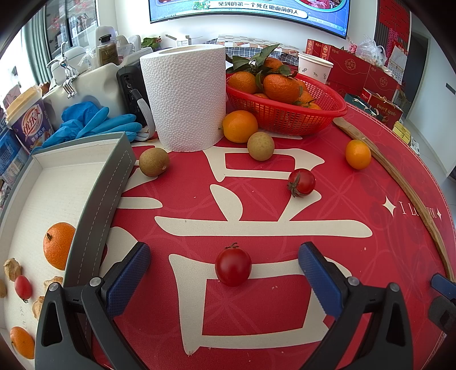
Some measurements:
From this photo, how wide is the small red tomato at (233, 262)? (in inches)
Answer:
Roughly 0.9 in
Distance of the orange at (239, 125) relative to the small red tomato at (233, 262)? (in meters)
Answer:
Roughly 0.121 m
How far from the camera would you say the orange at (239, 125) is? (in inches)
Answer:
Roughly 6.1 in
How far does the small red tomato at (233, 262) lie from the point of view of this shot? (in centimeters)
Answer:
Roughly 9.0 cm
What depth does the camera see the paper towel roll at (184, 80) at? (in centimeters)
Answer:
Roughly 11.2 cm
